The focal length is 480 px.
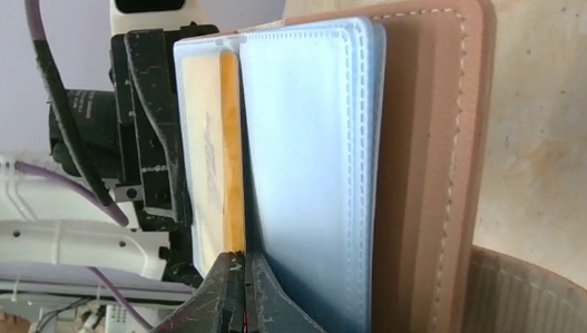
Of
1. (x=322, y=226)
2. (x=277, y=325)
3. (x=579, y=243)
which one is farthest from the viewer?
(x=579, y=243)

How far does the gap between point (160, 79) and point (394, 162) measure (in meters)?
0.189

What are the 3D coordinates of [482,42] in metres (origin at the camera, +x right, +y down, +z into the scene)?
(0.030, -0.019, 0.079)

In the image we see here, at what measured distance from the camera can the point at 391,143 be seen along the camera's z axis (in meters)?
0.094

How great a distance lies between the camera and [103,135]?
33.4cm

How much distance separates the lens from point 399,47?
0.091m

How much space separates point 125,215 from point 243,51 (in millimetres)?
315

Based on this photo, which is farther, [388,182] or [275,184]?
[275,184]

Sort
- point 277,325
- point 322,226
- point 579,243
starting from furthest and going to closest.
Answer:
point 579,243 → point 322,226 → point 277,325

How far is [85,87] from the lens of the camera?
73.3 centimetres

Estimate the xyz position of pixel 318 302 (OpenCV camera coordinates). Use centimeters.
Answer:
(0.6, 3.3, 11.5)

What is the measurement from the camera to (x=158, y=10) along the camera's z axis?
0.943 ft

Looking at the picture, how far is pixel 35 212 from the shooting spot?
39.2 cm

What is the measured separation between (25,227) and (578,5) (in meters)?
0.457

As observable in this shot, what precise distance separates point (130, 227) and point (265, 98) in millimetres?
352

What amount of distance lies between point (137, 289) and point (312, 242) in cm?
80.9

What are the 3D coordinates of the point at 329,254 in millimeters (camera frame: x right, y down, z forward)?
(8, 20, 107)

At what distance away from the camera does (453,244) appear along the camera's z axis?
87mm

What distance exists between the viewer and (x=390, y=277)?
0.098 meters

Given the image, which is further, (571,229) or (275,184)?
(571,229)

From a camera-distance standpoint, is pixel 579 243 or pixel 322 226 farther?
pixel 579 243

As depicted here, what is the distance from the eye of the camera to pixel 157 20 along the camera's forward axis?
0.943 feet

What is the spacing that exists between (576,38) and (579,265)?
0.361ft
